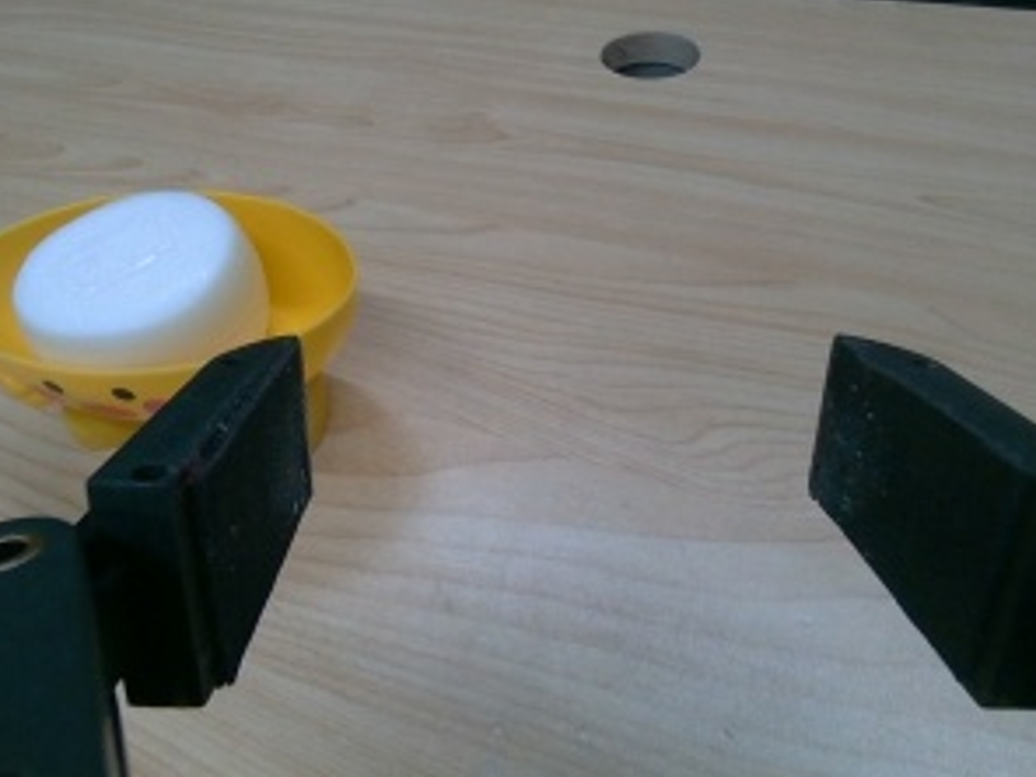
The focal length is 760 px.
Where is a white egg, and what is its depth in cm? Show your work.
Position in the image: (141, 285)
Opposite edges: (14, 292), (261, 268)
Apparent span = sqrt((261 - 14)^2 + (292 - 268)^2) = 248 px
Actual span ≈ 6.5 cm
Distance = focal length * actual span / apparent span = 760 * 6.5 / 248 = 19.9 cm
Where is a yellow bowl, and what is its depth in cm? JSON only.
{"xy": [106, 400], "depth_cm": 20.0}
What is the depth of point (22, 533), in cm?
6.6
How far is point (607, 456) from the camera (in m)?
0.228
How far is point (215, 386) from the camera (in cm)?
8.5
